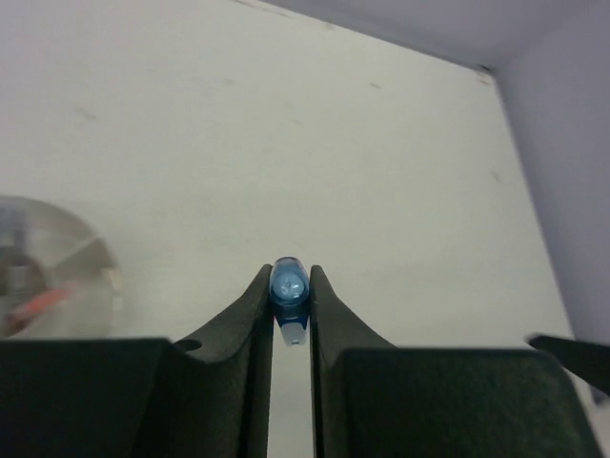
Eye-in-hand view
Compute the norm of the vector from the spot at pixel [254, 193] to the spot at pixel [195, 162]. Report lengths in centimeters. approx. 8.0 centimeters
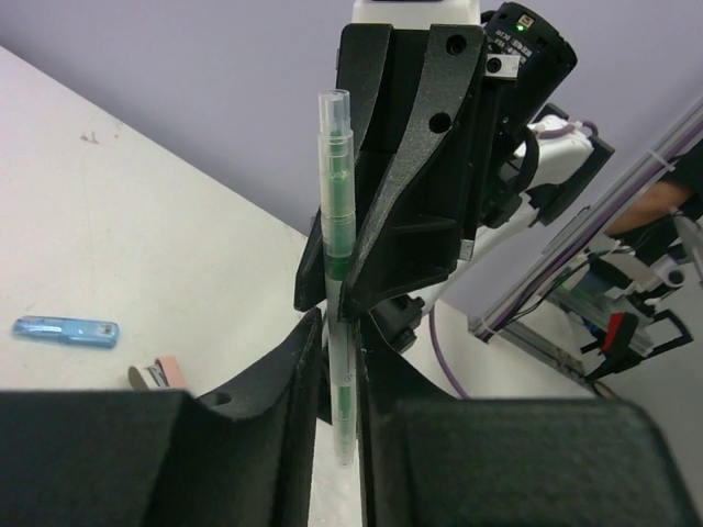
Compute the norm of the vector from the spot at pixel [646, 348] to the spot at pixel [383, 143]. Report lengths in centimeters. approx. 144.4 centimeters
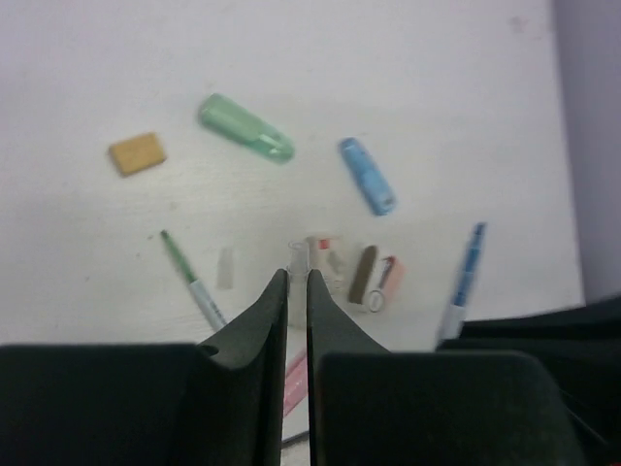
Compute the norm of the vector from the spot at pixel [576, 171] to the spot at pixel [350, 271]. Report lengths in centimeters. approx. 45.5 centimeters
